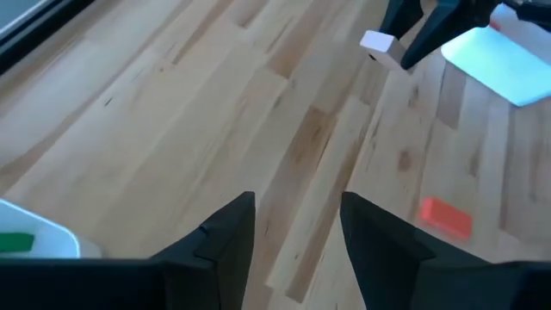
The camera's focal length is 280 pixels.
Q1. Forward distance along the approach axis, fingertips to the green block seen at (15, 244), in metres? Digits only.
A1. 0.105

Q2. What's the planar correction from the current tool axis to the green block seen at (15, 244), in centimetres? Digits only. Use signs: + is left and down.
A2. (+24.0, +10.0)

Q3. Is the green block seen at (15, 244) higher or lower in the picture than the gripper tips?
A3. lower

